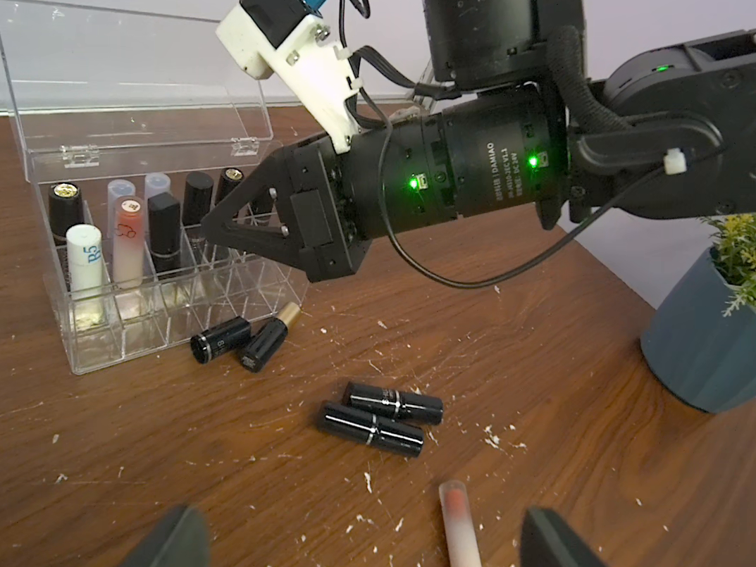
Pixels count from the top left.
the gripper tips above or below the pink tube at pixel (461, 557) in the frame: Above
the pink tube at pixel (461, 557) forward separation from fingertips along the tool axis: 12.0 cm
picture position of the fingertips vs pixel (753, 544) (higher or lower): Higher
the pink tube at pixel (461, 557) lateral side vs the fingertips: Right
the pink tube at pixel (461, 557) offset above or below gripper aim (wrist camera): 20.5 cm down
